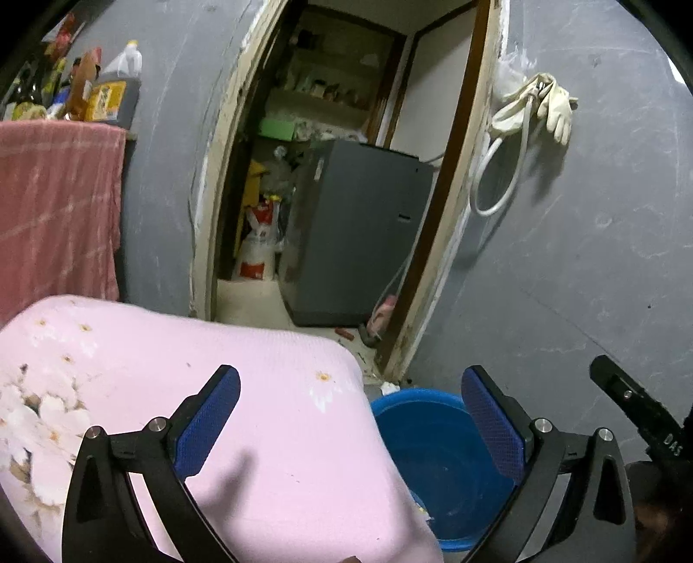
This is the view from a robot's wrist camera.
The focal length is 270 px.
How far from the camera would you say the pink flowered bed cover @ [173, 390] is in centimeters? -> ~18.0 centimeters.
Estimate how far the spot at pixel [318, 245] lies from the pink flowered bed cover @ [173, 390] in the physical scene. [centimeters] -> ~93.2 centimeters.
Tell me how far into the scene the spot at pixel [186, 101] sits, measured from the camera. [centimeters] -> ~41.9 centimeters.
Using depth, how far is the spot at pixel [246, 294] from the spot at pixel [226, 302] in centimeters? -> ~15.9 centimeters.
Which one is farther, camera-wise: the spot at pixel [435, 118] or the spot at pixel [316, 470]? -> The spot at pixel [435, 118].
Which is the more faraway one, the spot at pixel [218, 240] or the spot at pixel [318, 245]? -> The spot at pixel [318, 245].
What's the as-the-crow-flies distance from the spot at pixel [435, 118] to the spot at pixel [218, 240] in centimeters? -> ~121.0 centimeters.
depth from camera for the spot at pixel [226, 302]
[centimeters] -> ~125.3 centimeters.
